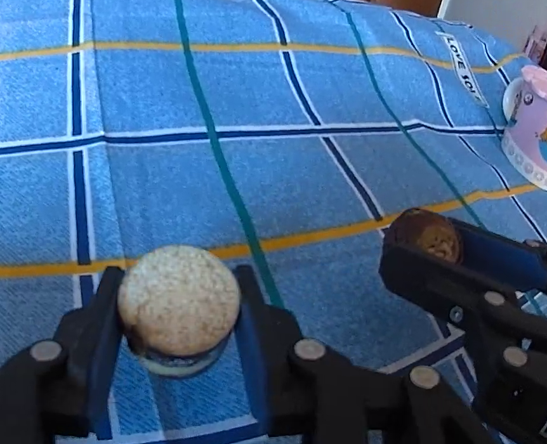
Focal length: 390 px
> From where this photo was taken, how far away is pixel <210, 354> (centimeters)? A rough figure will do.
It's roughly 10 cm from the lens.
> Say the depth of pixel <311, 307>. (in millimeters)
Estimated at 170 mm.
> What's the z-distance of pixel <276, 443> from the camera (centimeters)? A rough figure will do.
Looks like 13 cm.
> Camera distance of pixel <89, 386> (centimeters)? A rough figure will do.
It's 7 cm away.
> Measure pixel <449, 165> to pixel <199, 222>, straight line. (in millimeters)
About 196 mm apart.
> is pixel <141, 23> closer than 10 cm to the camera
Nope
